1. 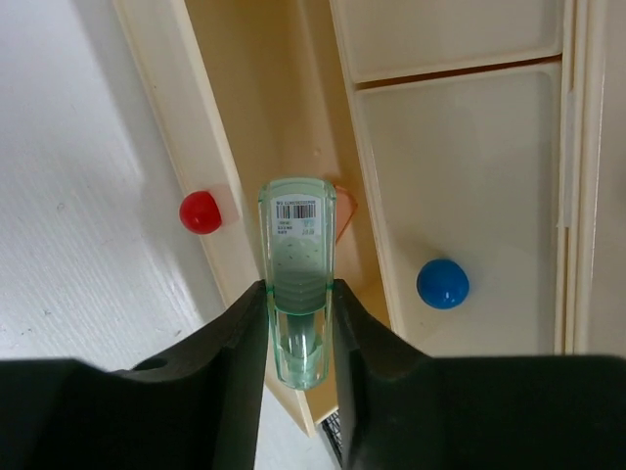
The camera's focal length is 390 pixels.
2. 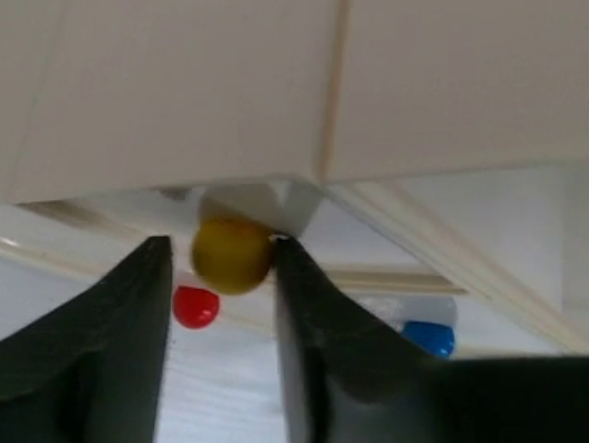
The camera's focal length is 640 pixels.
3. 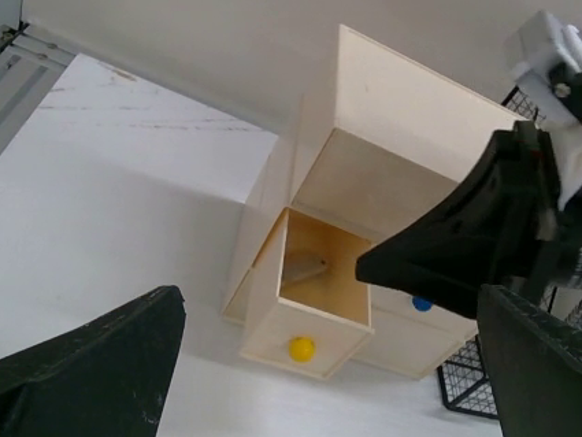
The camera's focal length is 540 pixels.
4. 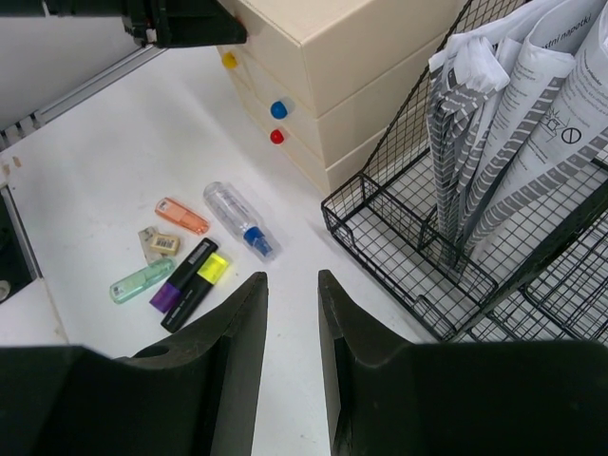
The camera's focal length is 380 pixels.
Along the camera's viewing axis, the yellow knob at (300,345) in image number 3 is 374 millimeters out.
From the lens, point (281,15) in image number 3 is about 672 millimeters away.
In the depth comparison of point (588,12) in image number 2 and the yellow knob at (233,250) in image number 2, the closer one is point (588,12) in image number 2.
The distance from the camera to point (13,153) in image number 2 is 141 millimeters.
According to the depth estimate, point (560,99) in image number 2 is 76 millimeters from the camera.
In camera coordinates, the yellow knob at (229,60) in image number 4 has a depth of 444 millimeters.
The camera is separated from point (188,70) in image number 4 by 647 millimeters.
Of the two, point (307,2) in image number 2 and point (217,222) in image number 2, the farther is point (217,222) in image number 2.
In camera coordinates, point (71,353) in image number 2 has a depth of 80 millimeters.
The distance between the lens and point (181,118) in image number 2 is 111 millimeters.
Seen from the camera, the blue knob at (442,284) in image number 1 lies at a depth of 142 millimeters.
